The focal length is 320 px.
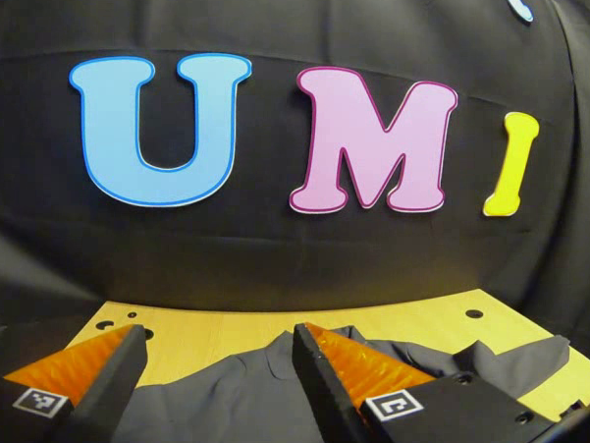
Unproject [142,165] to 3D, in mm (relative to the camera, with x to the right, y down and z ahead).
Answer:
(-270, -112, 506)

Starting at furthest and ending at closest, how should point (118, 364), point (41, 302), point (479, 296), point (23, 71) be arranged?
point (479, 296) > point (41, 302) > point (23, 71) > point (118, 364)

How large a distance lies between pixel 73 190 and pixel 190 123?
28.2 centimetres

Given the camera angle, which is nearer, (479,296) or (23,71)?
(23,71)

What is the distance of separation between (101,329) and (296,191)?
548 millimetres

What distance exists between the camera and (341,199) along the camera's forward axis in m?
0.617

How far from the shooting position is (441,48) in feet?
1.745

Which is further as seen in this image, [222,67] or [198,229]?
[198,229]

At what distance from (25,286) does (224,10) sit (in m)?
0.821

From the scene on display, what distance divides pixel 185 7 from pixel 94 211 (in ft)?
1.587

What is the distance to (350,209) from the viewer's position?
632 millimetres

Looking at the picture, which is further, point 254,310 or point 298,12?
point 254,310

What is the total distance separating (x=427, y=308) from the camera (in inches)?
30.92

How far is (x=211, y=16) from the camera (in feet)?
1.404

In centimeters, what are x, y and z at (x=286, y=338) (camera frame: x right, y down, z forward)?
(-0.7, 28.0, 62.6)

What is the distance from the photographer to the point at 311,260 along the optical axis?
676mm

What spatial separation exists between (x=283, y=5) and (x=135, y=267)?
0.681 meters

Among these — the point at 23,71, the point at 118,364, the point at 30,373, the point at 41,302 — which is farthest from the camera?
the point at 41,302

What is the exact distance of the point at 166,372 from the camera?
0.494 m

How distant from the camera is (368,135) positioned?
0.571 meters

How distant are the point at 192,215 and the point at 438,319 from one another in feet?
2.206

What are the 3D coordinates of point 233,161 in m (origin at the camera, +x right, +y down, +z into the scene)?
(-0.110, -0.122, 0.549)

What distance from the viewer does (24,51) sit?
0.347 m
